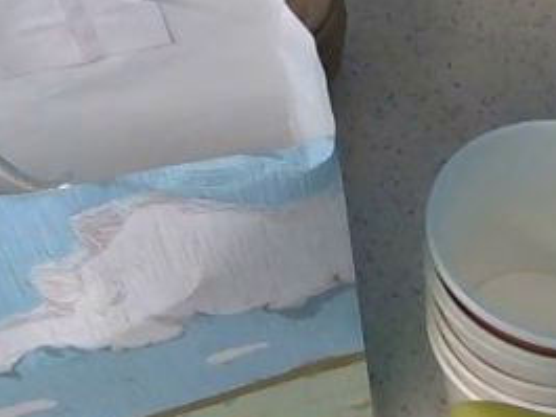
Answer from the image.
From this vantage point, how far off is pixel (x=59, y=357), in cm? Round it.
Pixel (x=59, y=357) sits about 26 cm away.
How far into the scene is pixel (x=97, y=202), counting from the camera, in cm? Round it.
Maybe 21 cm.
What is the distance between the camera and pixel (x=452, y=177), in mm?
Roughly 306 mm.
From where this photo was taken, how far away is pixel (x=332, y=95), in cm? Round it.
Somewhere near 57 cm.
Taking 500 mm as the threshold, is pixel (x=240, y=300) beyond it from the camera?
no
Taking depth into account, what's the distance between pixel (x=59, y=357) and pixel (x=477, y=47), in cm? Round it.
It comes to 41 cm.
